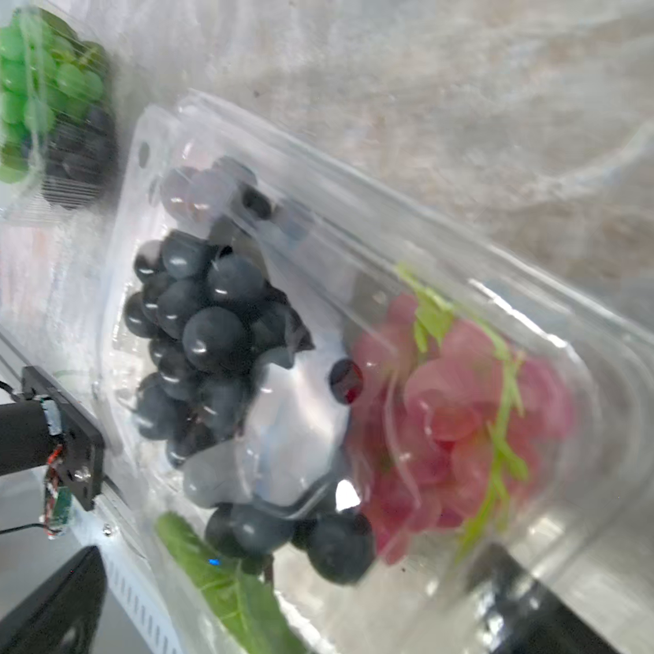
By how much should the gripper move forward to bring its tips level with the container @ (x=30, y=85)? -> 11.0 in
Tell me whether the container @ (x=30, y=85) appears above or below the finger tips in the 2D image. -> above
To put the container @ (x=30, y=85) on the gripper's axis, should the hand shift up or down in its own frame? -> up
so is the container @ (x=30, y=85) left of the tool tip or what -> yep
